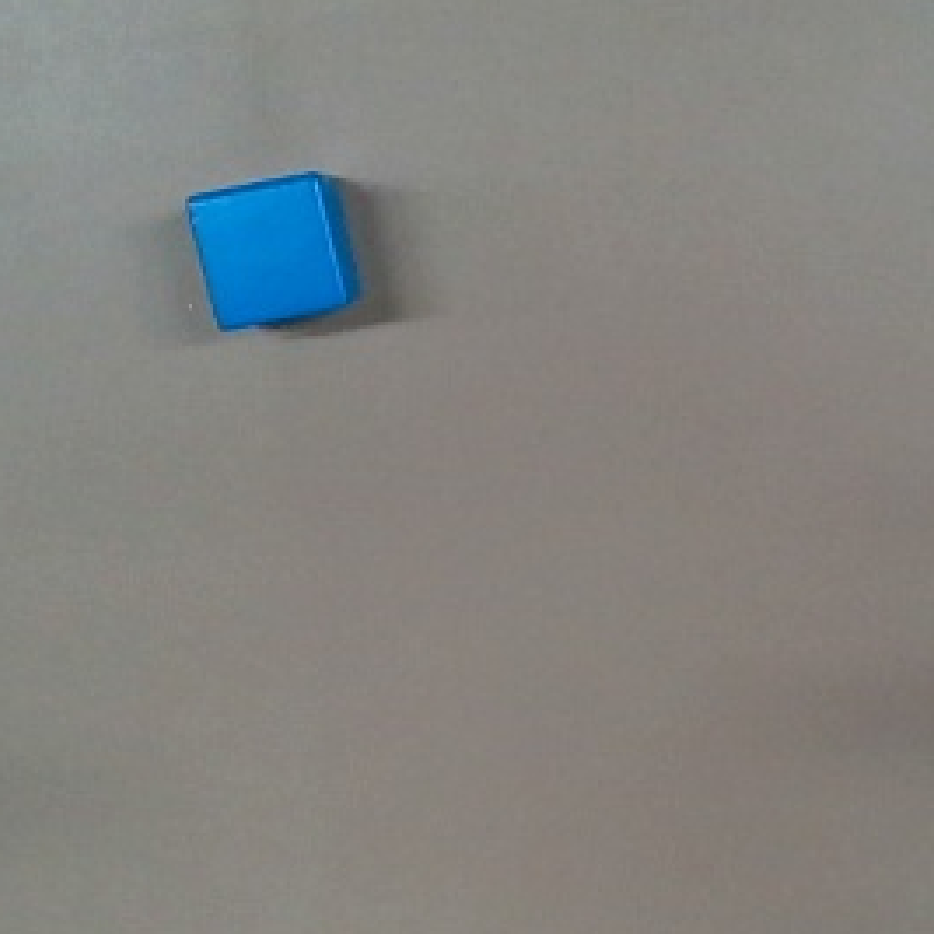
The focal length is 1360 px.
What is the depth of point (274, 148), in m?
0.529
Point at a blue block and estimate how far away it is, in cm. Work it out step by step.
Position in the image: (267, 236)
Edge pixels: (203, 267), (347, 234)
Apparent span = sqrt((347 - 203)**2 + (267 - 234)**2) = 148 px
Real span ~ 5.4 cm
Depth = focal length * real span / apparent span = 1360 * 5.4 / 148 = 49.6 cm
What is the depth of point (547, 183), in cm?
53.6
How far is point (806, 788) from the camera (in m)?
0.610
